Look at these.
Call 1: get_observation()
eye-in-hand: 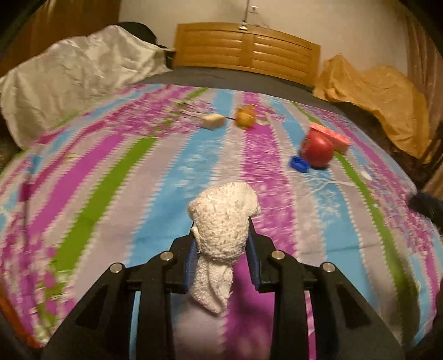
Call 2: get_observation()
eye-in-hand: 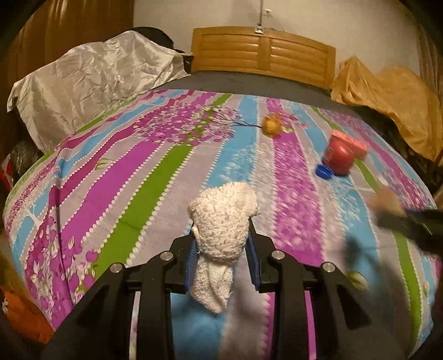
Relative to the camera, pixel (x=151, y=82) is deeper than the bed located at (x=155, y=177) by 77.8 centimeters.
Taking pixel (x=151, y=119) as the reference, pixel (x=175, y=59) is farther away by 62.4 centimeters.
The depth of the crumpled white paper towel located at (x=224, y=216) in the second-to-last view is 9.3 centimeters.
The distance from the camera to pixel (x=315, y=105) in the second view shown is 78.8 centimeters.
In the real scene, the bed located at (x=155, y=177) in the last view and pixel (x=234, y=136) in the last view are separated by 21.7 centimeters, point to point.
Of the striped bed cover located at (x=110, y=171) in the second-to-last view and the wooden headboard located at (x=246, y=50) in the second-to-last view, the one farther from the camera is the wooden headboard.
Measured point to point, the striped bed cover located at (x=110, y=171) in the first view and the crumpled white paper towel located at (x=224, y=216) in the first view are 23.3 centimeters apart.
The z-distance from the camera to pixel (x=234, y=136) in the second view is 40.0 centimeters.
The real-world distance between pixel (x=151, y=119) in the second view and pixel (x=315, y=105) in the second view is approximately 84.7 centimeters.
